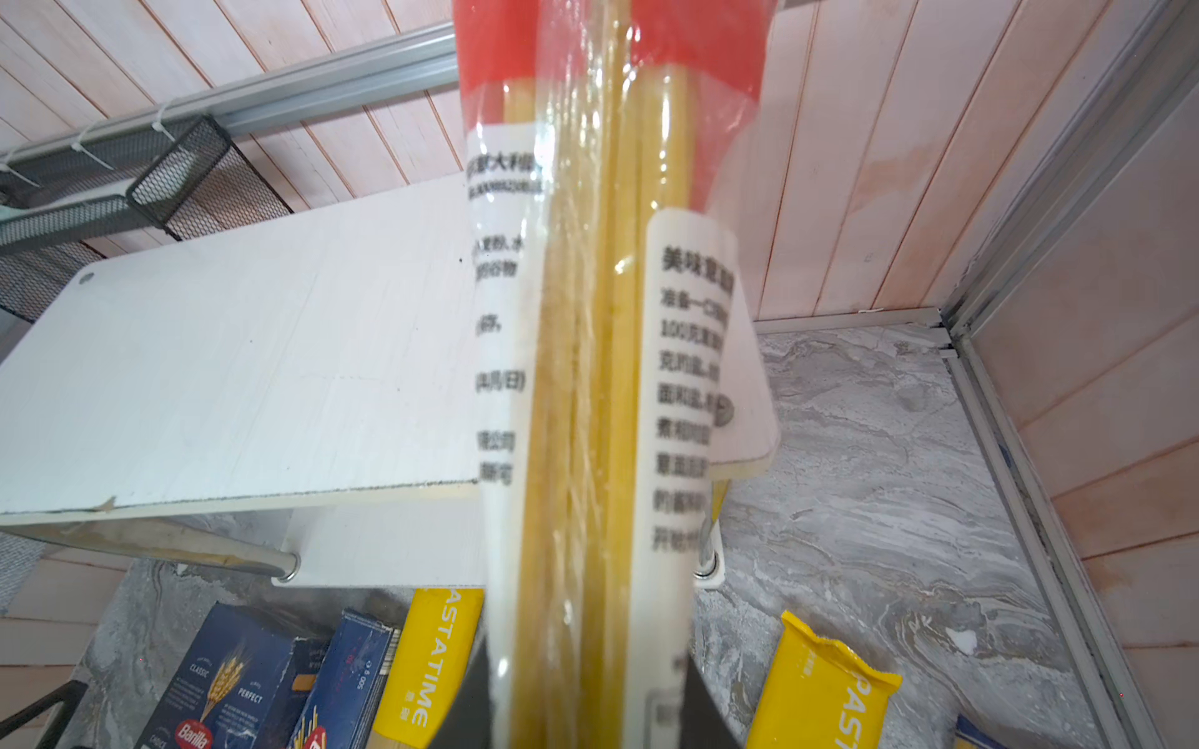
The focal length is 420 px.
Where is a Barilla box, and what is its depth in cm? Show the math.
Position in the image: (347, 690)
Endpoints: (317, 677), (378, 703)
Size in the image = √((378 - 317)² + (703 - 677)²) = 66 px
Actual size ≈ 7.2 cm
Depth = focal length · actual size / size in the image = 420 · 7.2 / 66 = 45.8 cm
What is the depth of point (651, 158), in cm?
6.9
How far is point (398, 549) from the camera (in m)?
0.462
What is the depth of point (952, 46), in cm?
30.8
